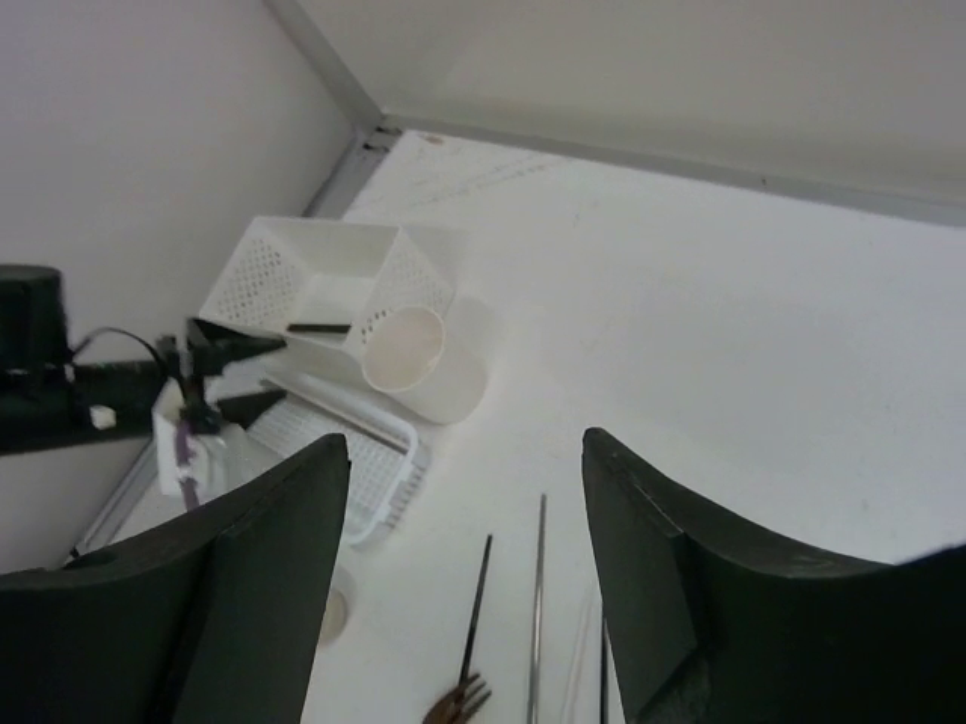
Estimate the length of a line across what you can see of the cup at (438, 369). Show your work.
Real size ≈ 10.2 cm
Edge pixels: (373, 332), (481, 394)
Size in the image = sqrt((481 - 373)^2 + (394 - 332)^2) = 125 px
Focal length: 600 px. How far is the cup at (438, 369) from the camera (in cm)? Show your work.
Distance = focal length * real size / size in the image = 600 * 10.2 / 125 = 49.0 cm
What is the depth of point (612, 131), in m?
0.57
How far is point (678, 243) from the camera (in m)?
0.50
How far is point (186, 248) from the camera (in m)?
0.73
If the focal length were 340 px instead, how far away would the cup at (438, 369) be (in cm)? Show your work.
Distance = focal length * real size / size in the image = 340 * 10.2 / 125 = 27.7 cm
